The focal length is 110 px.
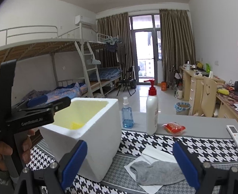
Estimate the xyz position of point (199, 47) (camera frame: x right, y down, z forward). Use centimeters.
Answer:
(216.8, -145.1, 233.5)

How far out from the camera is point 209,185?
35mm

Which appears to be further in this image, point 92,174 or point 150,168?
point 150,168

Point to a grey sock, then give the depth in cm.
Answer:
(155, 171), 22.4 cm

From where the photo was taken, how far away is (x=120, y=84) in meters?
3.671

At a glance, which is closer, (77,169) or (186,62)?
(77,169)

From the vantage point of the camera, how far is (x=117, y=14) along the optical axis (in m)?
3.343

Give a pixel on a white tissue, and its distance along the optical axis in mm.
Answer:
[153, 155], 281 mm

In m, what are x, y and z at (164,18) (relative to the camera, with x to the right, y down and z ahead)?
(1.396, -2.660, 2.832)

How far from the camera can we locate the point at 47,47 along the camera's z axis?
62.28 inches

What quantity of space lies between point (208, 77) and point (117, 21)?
370.8cm

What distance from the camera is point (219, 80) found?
1.241 m

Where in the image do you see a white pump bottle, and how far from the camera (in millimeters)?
[152, 110], 354 millimeters

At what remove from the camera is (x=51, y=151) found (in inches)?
10.26

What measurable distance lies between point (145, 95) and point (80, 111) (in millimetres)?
2779

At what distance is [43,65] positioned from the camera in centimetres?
208.8

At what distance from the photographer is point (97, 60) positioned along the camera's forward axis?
6.759ft

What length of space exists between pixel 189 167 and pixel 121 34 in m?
4.138

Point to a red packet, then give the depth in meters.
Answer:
(174, 127), 0.370 meters

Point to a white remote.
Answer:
(237, 139)

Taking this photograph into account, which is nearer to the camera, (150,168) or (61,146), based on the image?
(61,146)

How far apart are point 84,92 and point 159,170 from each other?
2044 millimetres

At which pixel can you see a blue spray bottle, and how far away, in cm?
(127,116), 43.9 cm
